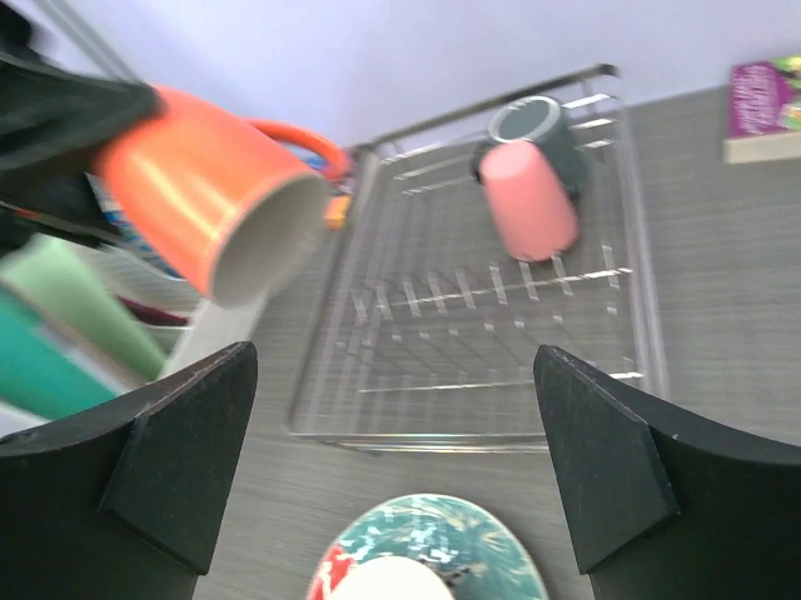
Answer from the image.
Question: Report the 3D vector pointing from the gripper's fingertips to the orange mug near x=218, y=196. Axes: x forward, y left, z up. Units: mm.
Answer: (54, 74, 61)

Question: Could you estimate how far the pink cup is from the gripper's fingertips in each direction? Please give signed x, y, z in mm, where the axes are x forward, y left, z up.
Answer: (321, -128, 102)

